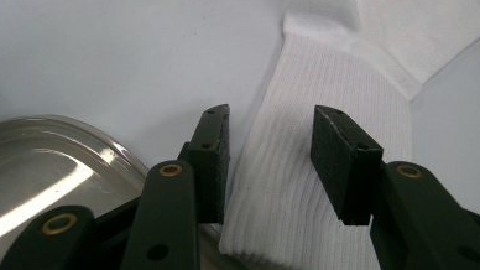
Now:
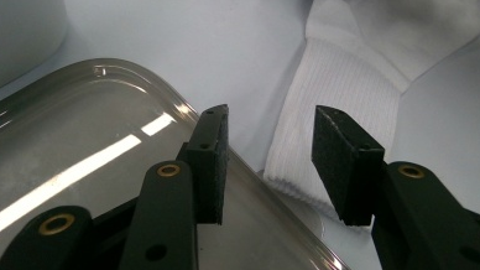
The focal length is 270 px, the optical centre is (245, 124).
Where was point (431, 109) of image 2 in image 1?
[447, 118]
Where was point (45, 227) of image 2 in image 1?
on the gripper
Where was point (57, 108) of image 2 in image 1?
out of view
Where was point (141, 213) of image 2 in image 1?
on the gripper
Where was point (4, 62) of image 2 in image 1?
out of view
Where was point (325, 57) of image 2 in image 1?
[311, 61]
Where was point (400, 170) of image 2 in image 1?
on the gripper
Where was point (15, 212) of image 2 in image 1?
out of view
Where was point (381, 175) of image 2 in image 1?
on the gripper
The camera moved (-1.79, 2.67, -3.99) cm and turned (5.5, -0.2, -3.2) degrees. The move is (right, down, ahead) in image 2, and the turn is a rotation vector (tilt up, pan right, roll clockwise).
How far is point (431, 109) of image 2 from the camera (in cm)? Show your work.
Match in image 1: (447, 118)
Lens distortion: small
Without the rotation = (447, 118) rotated by (-5.5, 0.2, 3.2) degrees = (449, 155)
Shift in y = 155 - 109 = 46 px
Pixels from centre = 155 - 124 = 31 px
Depth = (focal length · move down - pixels from centre · move ahead) / shift = (270 · 2.67 - 31 · (-3.99)) / 46 = (720.9 - (-123.69)) / 46 = 844.59 / 46 = 18.4 cm
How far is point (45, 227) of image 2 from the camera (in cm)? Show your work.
Match in image 1: it moves with the camera, so can't triangulate
Depth ≈ 5.4 cm
